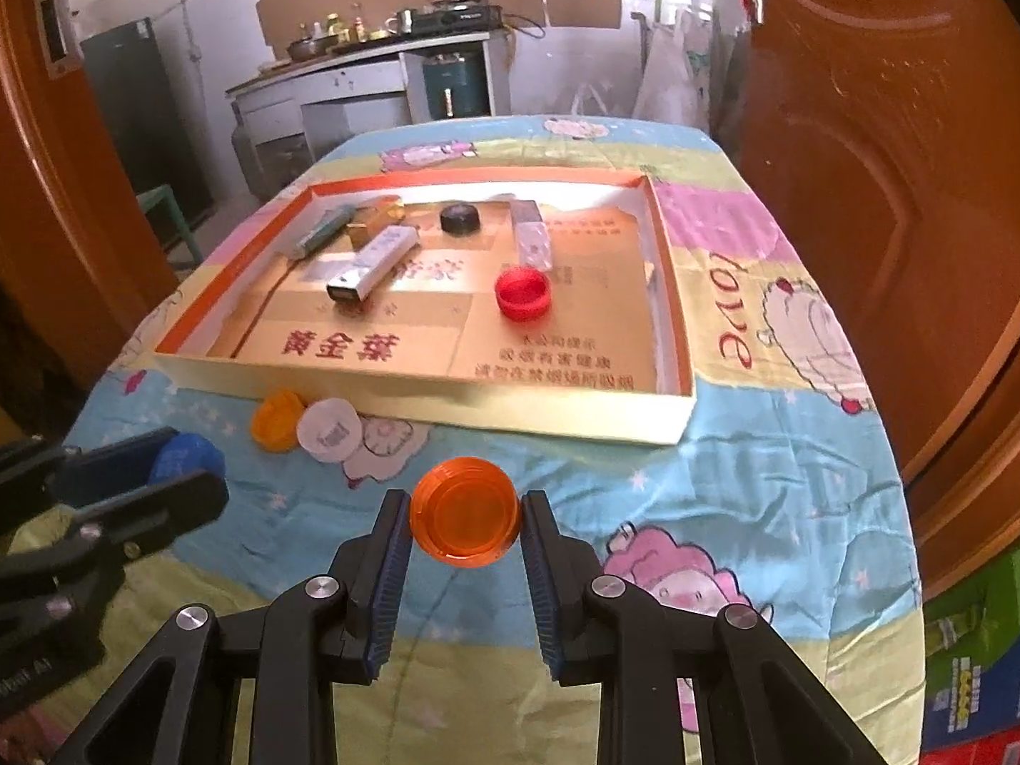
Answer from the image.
Suppose the wrist-camera picture is spun 180 degrees. Of the orange cap @ (463, 507) or the red cap @ (522, 291), which ends up closer to the image's top?
the orange cap
Would the orange cap @ (463, 507) need a longer hook than the black cap @ (460, 217) to pull it in to the camera?
no
A robot ignoring depth compares the image sizes of the orange cap @ (463, 507) and the black cap @ (460, 217). Would it overestimate or underestimate the true size of the orange cap @ (463, 507) relative to the black cap @ (460, 217)?
overestimate
